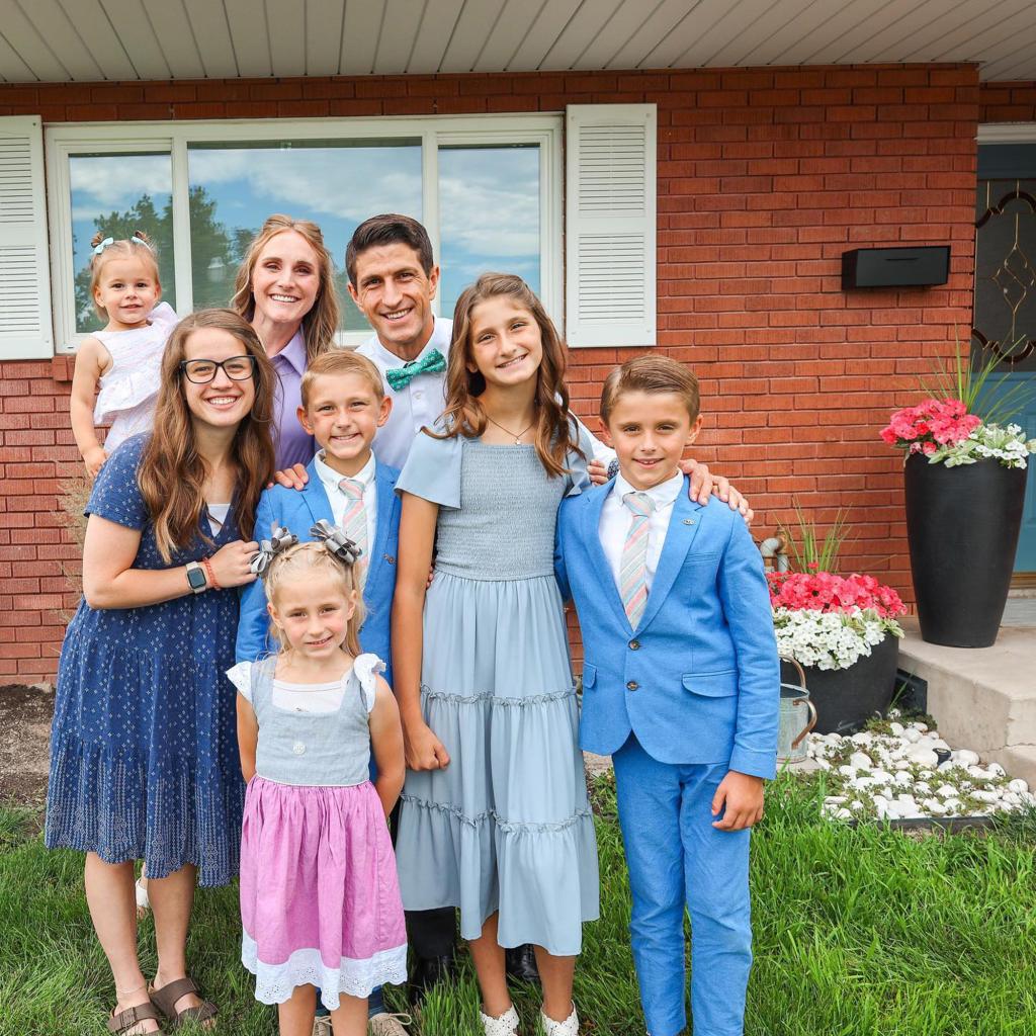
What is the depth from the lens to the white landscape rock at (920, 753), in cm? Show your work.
Edges: (906, 755), (937, 755)
Actual size across the view ≈ 13.6 cm
Size in pixels = 937 - 906 = 31 px
Focal length ≈ 930 px
Distance = focal length × actual size / size in pixels = 930 × 13.6 / 31 = 408.0 cm
